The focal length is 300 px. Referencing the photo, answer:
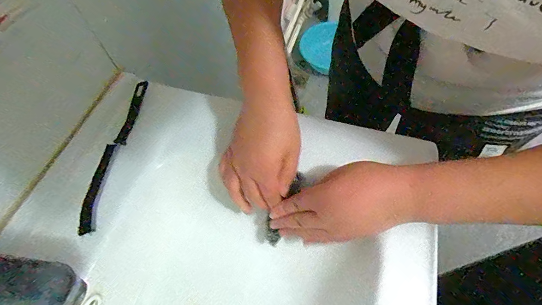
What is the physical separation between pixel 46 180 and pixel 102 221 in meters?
0.089

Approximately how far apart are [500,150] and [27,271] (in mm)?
569

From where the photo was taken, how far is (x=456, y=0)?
0.202m

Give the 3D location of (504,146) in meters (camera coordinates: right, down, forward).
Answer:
(0.345, -0.010, 0.434)

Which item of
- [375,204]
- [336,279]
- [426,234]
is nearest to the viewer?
[375,204]

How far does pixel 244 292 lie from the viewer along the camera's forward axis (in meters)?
0.420

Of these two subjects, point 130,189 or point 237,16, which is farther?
point 130,189

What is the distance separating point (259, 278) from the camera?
1.387ft

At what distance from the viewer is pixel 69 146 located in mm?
398

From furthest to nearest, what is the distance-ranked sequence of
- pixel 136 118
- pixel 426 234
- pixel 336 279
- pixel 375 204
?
pixel 136 118
pixel 336 279
pixel 426 234
pixel 375 204

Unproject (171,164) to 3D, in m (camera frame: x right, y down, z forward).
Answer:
(-0.137, 0.016, 0.412)

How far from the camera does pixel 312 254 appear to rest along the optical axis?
410mm

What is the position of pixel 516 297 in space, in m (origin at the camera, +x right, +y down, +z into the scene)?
(0.276, 0.163, 0.337)

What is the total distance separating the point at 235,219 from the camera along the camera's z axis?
432 mm

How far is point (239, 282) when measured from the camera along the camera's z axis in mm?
424

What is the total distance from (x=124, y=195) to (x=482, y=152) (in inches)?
20.26

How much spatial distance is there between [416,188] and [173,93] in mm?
355

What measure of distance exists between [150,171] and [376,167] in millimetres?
289

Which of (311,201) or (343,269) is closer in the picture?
(311,201)

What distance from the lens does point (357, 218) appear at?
0.302m

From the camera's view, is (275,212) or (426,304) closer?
(426,304)

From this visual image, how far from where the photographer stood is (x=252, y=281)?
42.3 centimetres

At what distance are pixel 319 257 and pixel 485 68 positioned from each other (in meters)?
0.292
